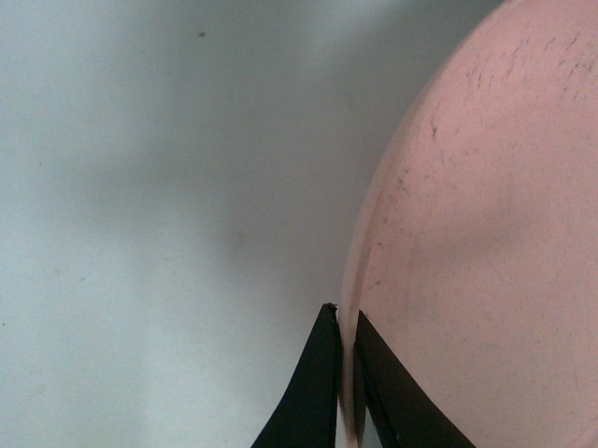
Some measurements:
Along the viewing direction, how far away is the pink plate at (486,234) in cm? Just the number.
=> 13
At what distance from the camera does pixel (139,13) appear in cm? Just the number.
=> 15
distance pixel (257,210) and pixel (481,77)
I need it in cm. Just the number.
=> 9
Between pixel (536,387) and pixel (481,77), which is further from where the shot was taken?
=> pixel (536,387)
